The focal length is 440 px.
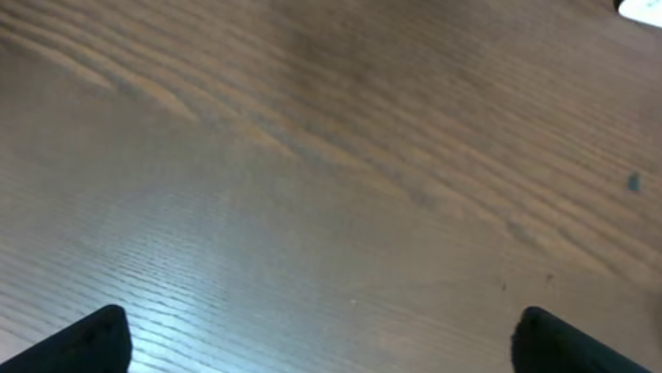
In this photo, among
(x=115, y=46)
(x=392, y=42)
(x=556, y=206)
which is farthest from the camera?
(x=556, y=206)

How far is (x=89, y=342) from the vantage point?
0.259 ft

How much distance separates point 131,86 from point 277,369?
0.735 ft

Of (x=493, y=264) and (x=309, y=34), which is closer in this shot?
(x=309, y=34)

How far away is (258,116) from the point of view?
0.313 metres

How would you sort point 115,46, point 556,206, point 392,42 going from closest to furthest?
point 115,46
point 392,42
point 556,206

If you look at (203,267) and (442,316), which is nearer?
(203,267)

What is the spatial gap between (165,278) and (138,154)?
8.8 centimetres

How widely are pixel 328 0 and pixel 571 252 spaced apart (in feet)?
0.883

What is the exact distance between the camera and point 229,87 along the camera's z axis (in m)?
0.309

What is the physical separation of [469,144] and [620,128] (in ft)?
0.425

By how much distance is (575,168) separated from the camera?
1.154 feet

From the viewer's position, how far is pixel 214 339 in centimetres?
31.0

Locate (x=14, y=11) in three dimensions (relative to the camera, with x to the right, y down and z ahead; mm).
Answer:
(-214, -118, 286)

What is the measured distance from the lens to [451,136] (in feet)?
1.101

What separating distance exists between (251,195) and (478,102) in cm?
18.5

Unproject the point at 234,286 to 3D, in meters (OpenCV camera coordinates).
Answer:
(-0.068, 0.070, 0.312)

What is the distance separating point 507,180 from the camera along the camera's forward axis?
343mm

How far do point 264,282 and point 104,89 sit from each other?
0.174 meters

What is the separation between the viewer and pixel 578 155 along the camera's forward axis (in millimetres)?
352

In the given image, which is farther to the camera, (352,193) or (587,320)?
(587,320)

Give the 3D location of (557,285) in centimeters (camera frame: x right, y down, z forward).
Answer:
(17.7, 7.7, 35.1)

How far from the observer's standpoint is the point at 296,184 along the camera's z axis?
0.318 m
